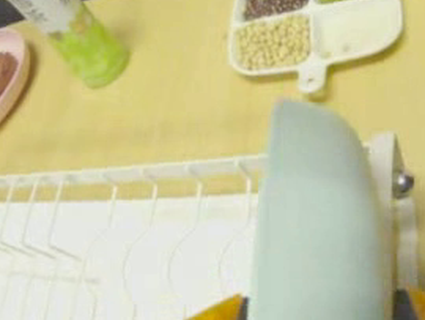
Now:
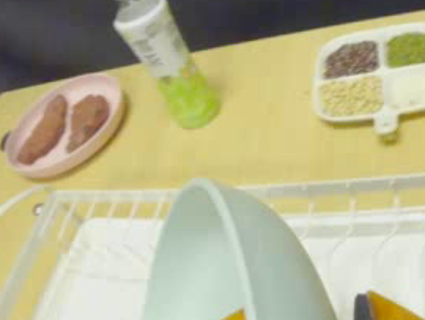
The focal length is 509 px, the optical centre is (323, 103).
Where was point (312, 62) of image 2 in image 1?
[230, 0]
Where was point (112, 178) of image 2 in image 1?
[13, 153]
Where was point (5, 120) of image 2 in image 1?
out of view
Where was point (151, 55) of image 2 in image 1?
[33, 11]
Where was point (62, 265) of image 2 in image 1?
out of view
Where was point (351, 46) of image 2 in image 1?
out of view
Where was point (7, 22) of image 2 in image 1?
out of view
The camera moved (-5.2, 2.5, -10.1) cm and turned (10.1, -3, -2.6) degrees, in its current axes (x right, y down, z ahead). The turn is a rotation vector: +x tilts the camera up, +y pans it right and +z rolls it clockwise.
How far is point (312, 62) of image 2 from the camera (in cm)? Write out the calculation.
In image 1: (230, 0)
Lens distortion: too large to triangulate
Depth by eye ≈ 68.6 cm
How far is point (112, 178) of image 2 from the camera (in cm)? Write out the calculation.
In image 1: (13, 153)
Lens distortion: too large to triangulate
Depth by eye ≈ 56.7 cm
